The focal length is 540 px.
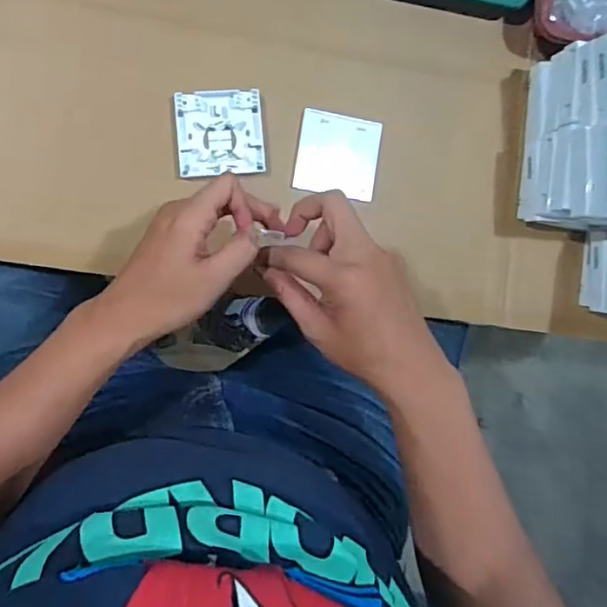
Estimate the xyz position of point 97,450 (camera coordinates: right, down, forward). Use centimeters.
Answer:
(-15.9, 10.7, 42.3)

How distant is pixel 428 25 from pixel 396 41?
0.132 feet

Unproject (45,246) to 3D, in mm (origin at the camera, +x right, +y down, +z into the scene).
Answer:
(-272, -63, 541)

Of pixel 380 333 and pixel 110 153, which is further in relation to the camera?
pixel 110 153

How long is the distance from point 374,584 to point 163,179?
43.1cm

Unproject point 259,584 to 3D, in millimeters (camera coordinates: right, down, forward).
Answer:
(-23, 130, 285)

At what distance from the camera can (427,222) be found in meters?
0.621

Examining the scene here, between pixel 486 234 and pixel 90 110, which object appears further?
pixel 486 234

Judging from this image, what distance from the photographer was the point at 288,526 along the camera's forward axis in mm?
353

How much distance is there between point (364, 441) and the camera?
53.7 cm

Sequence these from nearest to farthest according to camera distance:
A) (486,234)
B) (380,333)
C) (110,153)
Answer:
(380,333), (110,153), (486,234)

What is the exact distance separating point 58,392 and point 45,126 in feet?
0.992

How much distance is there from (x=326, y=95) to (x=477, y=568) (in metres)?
0.460

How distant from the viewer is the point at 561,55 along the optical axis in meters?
0.536

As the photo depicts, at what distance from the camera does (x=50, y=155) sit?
52.7 centimetres

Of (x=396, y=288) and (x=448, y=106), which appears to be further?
(x=448, y=106)

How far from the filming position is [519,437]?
5.027 feet

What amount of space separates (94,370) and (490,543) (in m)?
0.289

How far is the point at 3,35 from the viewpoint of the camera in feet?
1.569

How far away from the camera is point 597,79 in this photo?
1.638ft

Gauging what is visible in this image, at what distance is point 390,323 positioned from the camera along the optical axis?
380 millimetres

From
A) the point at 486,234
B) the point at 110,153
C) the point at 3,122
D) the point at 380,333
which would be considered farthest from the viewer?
the point at 486,234

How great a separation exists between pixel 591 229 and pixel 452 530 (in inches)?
15.01
